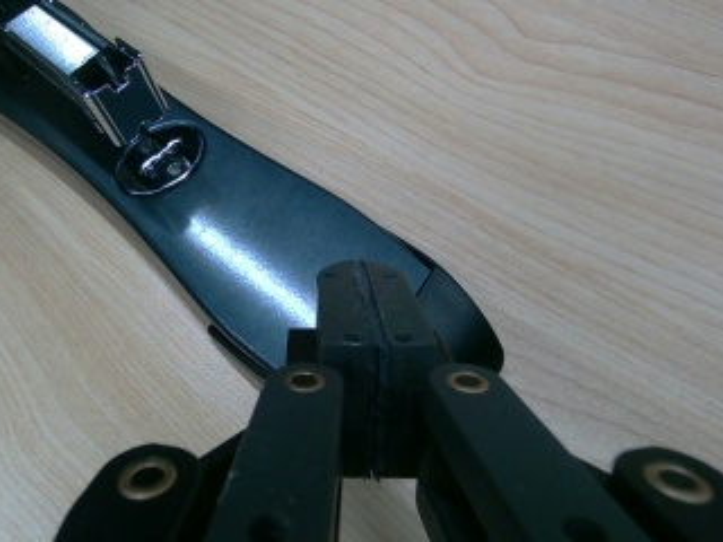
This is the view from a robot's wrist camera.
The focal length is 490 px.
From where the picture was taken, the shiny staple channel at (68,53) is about 12.5 cm away.
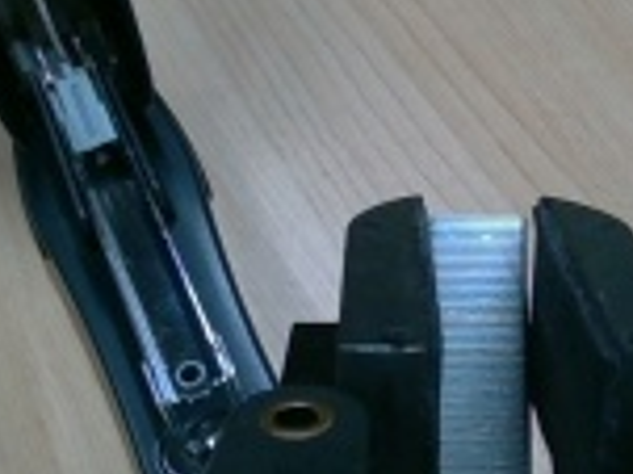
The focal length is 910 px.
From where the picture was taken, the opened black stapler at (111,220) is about 24.2 cm away.
